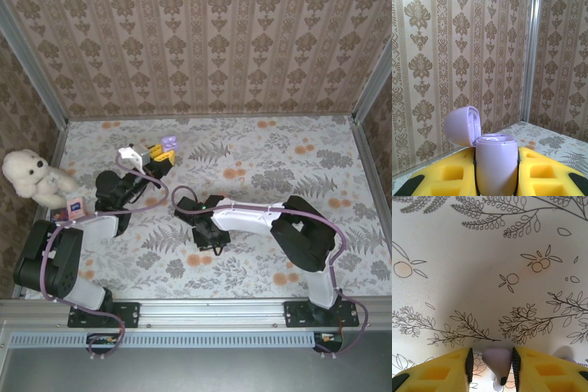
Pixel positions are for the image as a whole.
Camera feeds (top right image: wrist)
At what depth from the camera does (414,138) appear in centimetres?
48.5

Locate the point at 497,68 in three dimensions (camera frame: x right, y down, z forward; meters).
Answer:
(0.031, -0.129, 0.694)

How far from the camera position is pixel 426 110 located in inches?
19.55

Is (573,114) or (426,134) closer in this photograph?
(426,134)

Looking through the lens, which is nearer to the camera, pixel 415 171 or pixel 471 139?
pixel 471 139

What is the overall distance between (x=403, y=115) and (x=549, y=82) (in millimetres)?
660

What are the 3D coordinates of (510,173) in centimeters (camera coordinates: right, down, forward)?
(0.9, 3.3, 6.9)

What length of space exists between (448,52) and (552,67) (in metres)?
0.516

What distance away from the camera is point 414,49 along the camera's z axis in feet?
1.433

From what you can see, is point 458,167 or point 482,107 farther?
point 482,107

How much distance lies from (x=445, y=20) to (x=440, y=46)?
79 millimetres

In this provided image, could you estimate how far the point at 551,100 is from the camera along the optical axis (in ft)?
2.646

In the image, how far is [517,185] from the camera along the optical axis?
0.235 ft

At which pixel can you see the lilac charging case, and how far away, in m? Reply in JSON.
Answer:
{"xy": [496, 163], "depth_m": 0.068}

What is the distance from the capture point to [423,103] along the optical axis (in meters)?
0.486

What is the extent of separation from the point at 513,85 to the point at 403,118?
1.724 feet

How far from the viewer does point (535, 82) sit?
2.791 feet

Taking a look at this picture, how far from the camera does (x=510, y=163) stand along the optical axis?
6.9cm
